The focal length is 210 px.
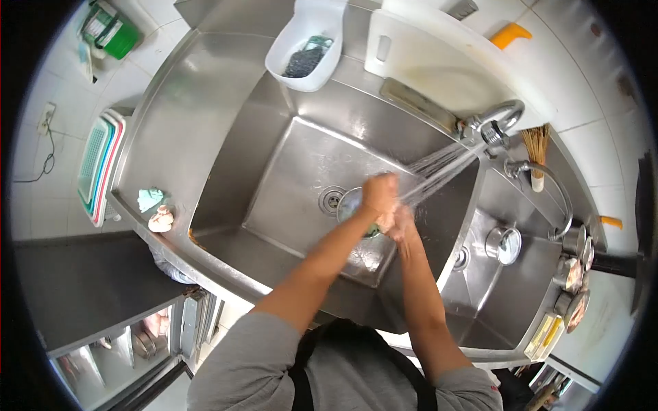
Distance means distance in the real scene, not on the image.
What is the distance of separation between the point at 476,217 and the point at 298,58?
952mm

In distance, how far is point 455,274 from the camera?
2.721 ft

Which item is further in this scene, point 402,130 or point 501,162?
point 402,130

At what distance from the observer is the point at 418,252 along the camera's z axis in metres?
0.412

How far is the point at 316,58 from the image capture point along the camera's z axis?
1.238 feet

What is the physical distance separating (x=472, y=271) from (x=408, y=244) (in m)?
0.694

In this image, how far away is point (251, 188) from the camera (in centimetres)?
76.6

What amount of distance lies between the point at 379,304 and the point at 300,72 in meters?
0.774

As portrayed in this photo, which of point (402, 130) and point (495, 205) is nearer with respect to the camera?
point (402, 130)

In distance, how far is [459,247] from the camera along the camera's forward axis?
1.453ft

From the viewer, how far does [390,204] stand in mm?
454

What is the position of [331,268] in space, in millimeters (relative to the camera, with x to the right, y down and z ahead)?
(-2, 102, 335)

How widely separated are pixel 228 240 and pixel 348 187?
530mm

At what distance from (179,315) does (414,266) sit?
113.3cm

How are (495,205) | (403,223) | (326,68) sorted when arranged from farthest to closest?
(495,205) > (403,223) > (326,68)

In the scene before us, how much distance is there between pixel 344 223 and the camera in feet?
1.322

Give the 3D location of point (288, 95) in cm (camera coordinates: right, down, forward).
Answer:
(-14.6, -37.0, 62.6)

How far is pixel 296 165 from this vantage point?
2.624 ft

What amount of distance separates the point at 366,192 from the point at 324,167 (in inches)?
15.01

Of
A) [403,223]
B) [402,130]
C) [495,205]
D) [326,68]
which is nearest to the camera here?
[326,68]

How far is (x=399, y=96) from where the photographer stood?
432mm

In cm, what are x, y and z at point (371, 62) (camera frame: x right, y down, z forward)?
(8.8, -32.3, 38.9)
